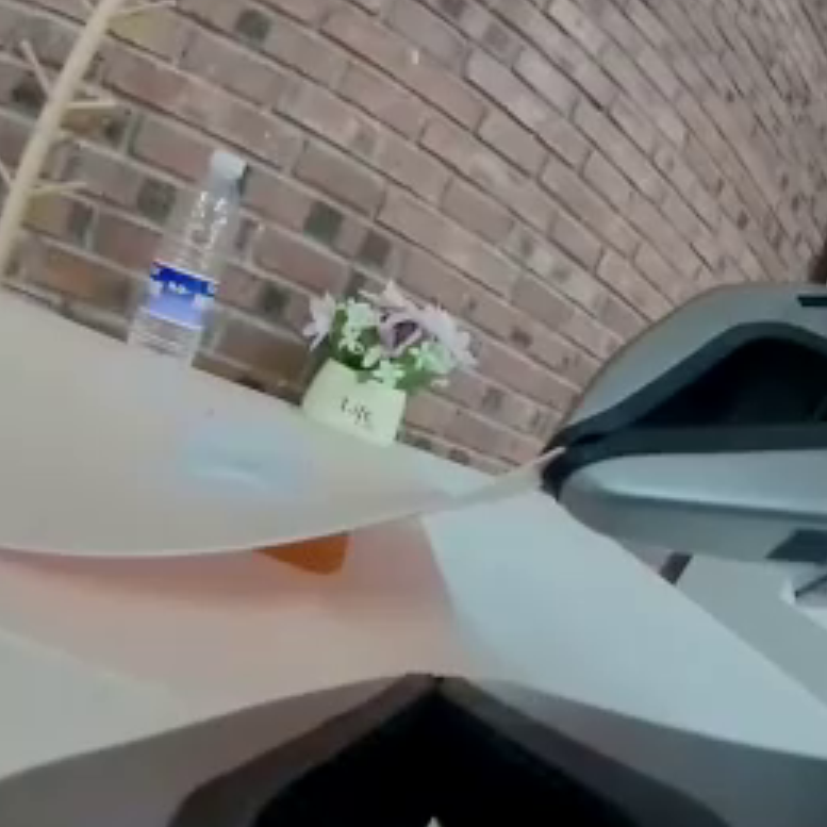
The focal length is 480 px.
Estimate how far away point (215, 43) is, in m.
0.426
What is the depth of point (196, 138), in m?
0.465
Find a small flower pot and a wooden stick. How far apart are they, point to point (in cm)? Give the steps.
Small flower pot: pixel (356, 407), depth ≈ 56.9 cm
Wooden stick: pixel (81, 59), depth ≈ 31.8 cm
Offset in the image plane ≈ 39.7 cm
Depth offset = 56.9 - 31.8 = 25.1 cm
Distance = √(offset in the image plane² + depth offset²) = √(39.7² + 25.1²) = 47.0 cm
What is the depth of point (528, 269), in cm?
71.6
